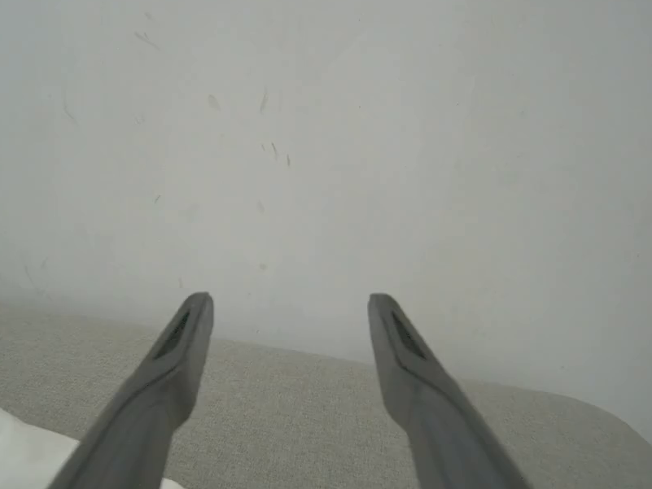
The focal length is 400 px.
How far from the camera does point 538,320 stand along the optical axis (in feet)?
1.82

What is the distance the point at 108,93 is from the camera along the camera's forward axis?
19.28 inches

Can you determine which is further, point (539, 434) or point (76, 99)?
point (76, 99)

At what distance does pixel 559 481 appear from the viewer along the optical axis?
33.4 centimetres

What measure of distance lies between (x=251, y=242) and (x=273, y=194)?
0.252ft

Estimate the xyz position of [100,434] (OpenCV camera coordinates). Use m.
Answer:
(-0.037, 0.032, 0.062)

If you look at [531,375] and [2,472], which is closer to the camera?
[2,472]

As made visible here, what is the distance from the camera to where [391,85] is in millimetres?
461

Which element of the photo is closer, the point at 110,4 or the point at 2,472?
the point at 2,472

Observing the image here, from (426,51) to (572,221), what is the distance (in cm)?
26.6

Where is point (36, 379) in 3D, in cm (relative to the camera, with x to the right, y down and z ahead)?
(-26.4, 12.3, 33.9)

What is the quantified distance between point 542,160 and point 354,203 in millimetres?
219

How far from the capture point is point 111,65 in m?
0.48

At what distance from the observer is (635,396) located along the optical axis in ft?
1.91

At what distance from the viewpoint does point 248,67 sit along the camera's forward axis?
1.528 ft

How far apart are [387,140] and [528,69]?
16.2cm

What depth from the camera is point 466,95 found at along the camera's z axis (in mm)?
460

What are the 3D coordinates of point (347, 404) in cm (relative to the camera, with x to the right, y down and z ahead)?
(1.9, 15.1, 37.7)

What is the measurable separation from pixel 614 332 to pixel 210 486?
0.54 meters

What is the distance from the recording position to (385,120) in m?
0.48

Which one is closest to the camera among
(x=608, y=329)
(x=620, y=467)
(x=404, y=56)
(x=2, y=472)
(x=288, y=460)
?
(x=2, y=472)

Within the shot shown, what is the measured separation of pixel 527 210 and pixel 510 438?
26.4 cm

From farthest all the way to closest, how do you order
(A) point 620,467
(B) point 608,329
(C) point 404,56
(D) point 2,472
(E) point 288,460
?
(B) point 608,329
(C) point 404,56
(A) point 620,467
(E) point 288,460
(D) point 2,472
